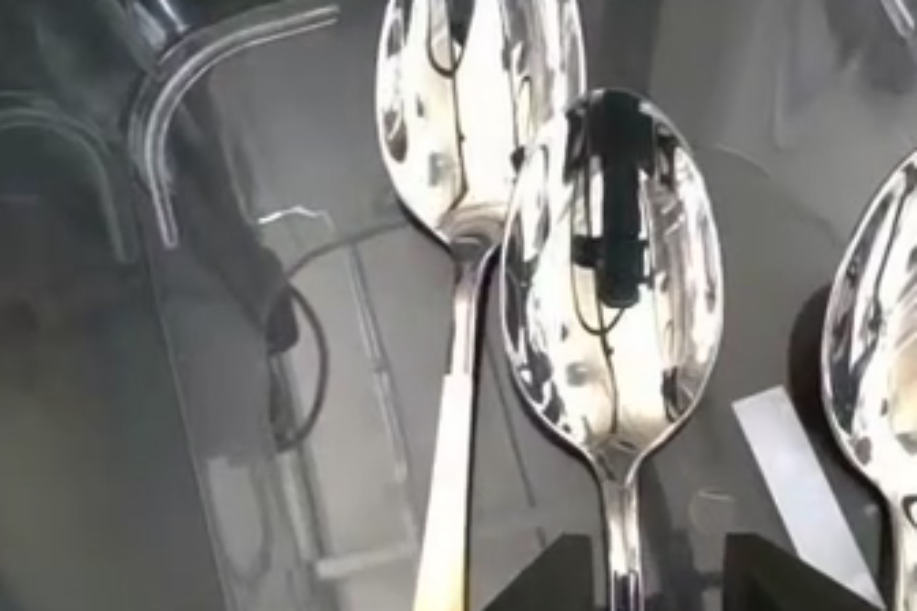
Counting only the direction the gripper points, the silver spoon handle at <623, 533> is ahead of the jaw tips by 0.8in.
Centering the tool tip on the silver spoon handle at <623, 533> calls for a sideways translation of 0.1in to the left.
